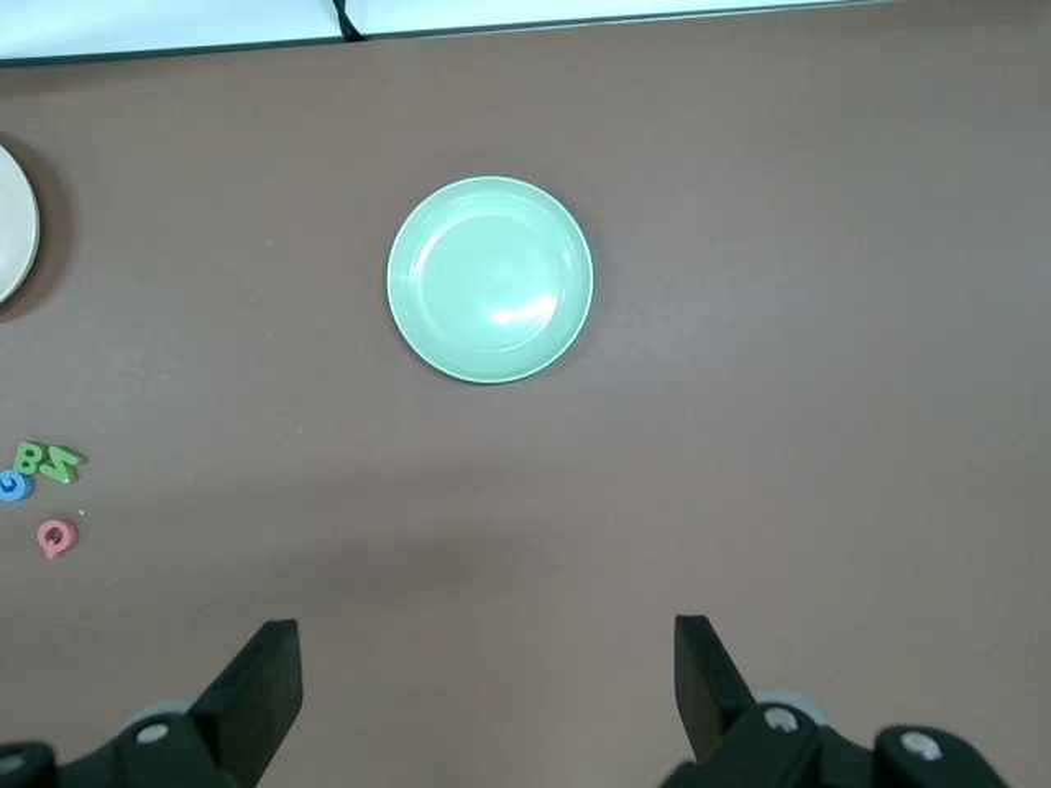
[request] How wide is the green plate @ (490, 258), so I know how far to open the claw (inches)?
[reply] Something like 7.7in.
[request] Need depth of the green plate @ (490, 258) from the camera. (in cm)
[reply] I'd estimate 62.6cm.
